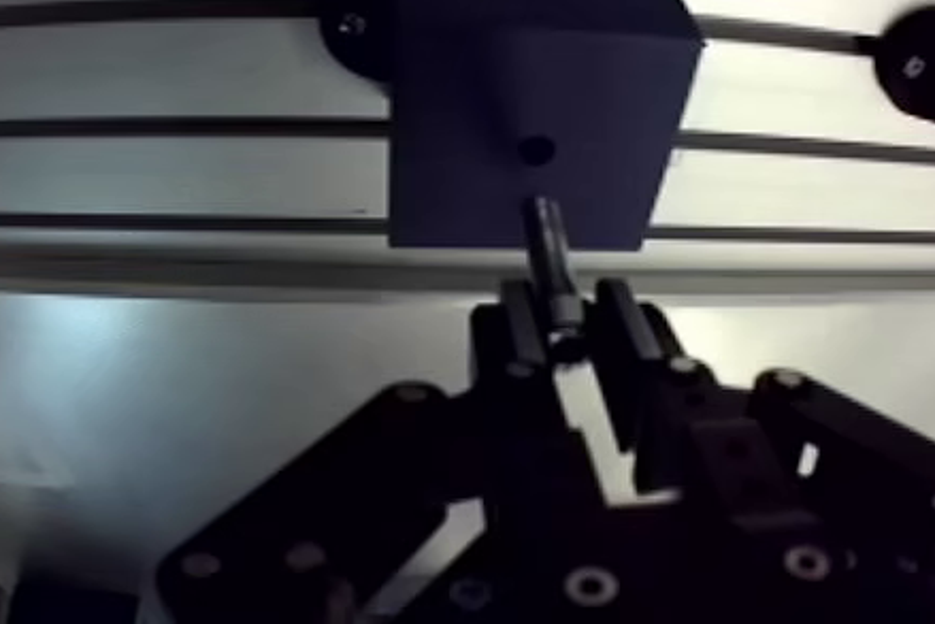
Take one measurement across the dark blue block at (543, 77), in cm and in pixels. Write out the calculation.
Real size ≈ 7.4 cm
Edge pixels: (391, 76), (691, 79)
Size in the image = √((691 - 391)² + (79 - 76)²) = 300 px
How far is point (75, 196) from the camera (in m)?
0.311
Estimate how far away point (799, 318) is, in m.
0.359
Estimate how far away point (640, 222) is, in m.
0.226
